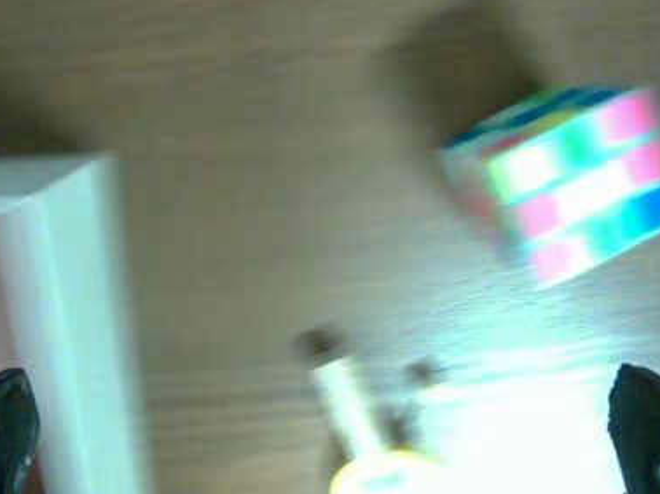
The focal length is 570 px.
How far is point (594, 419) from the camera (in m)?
0.293
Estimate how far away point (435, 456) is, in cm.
28.7
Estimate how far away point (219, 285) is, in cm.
25.7
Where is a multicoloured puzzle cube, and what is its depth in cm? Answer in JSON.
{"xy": [561, 168], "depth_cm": 20.2}
